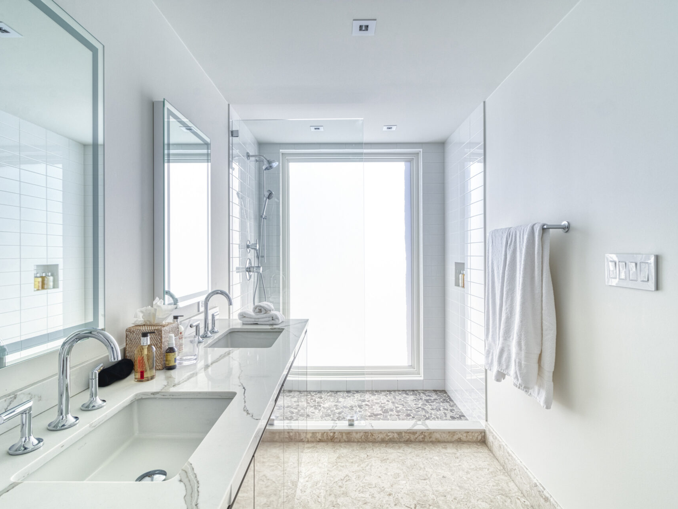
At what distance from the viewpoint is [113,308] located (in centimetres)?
135

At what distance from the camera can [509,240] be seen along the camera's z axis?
6.38 ft

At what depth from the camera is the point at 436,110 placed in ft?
9.45

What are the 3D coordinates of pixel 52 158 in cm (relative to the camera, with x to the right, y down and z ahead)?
(-79, -27, 104)

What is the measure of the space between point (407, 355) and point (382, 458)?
138 cm

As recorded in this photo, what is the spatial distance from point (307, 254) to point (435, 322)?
171 centimetres

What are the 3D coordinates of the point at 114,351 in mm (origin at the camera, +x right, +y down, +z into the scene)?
(-527, 227, 884)

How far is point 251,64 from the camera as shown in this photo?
2.16 metres

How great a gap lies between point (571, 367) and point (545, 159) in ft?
3.29

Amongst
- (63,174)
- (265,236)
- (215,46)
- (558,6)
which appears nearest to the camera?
(63,174)

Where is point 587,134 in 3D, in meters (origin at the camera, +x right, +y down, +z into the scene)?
(1.03, -0.50, 1.55)

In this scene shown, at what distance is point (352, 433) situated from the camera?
8.85 ft

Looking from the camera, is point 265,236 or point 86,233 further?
point 265,236

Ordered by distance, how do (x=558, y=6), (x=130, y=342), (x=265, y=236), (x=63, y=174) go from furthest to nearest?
(x=265, y=236)
(x=558, y=6)
(x=130, y=342)
(x=63, y=174)

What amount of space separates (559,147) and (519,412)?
1486 mm

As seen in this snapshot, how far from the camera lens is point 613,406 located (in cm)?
140

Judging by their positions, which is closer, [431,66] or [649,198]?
[649,198]

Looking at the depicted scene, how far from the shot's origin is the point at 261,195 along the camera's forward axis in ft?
8.66

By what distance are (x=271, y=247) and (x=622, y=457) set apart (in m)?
2.13

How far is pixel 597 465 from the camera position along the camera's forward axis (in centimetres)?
149

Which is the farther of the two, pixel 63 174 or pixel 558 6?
pixel 558 6

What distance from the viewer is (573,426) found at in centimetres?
165

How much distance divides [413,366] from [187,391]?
2.97 metres
